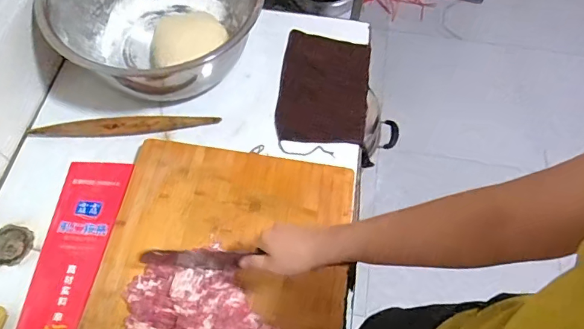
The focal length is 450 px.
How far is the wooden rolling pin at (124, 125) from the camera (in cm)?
82.4
